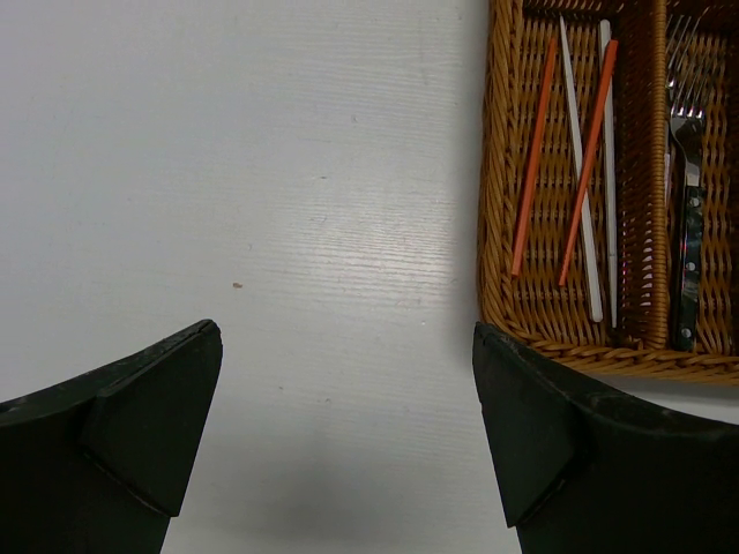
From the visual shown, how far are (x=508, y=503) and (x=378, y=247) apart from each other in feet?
0.767

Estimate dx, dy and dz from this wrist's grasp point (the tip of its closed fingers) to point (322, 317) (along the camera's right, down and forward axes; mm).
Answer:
(-22, 9, 175)

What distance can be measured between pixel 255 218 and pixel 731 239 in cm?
34.2

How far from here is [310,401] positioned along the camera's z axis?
31.6cm

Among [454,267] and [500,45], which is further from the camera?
[454,267]

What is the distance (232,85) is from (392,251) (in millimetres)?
178

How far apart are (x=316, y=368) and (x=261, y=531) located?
11.5 cm

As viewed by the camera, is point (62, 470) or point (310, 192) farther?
point (310, 192)

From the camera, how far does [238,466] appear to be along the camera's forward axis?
31.1 centimetres

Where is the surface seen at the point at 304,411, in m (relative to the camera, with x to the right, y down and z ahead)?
(-0.039, 0.091, 0.316)

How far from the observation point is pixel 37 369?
32.1cm

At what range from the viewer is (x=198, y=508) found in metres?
0.308

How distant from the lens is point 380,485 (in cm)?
30.9

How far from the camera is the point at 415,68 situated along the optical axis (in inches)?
13.70

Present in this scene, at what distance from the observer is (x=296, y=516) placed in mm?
307

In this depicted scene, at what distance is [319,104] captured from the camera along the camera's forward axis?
345mm

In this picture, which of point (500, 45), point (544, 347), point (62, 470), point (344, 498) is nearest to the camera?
point (62, 470)

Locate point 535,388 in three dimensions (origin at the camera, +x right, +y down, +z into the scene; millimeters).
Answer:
(36, 22, 94)

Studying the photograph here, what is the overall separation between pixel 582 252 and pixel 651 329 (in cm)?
7.1

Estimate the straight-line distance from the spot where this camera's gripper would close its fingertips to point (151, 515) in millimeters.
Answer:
73

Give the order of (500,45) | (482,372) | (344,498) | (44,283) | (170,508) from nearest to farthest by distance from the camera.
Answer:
(170,508) → (482,372) → (500,45) → (344,498) → (44,283)

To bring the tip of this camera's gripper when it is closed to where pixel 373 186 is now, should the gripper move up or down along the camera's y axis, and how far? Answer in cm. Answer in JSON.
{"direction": "up", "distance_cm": 8.7}

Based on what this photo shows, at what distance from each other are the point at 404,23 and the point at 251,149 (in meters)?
0.156

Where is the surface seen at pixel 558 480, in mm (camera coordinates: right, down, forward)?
(36, 37, 83)

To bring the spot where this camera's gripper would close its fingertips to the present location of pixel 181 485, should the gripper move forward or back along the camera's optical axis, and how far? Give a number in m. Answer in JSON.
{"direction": "back", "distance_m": 0.031}

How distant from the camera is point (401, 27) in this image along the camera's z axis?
1.157ft

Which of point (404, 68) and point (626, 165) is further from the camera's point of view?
point (404, 68)
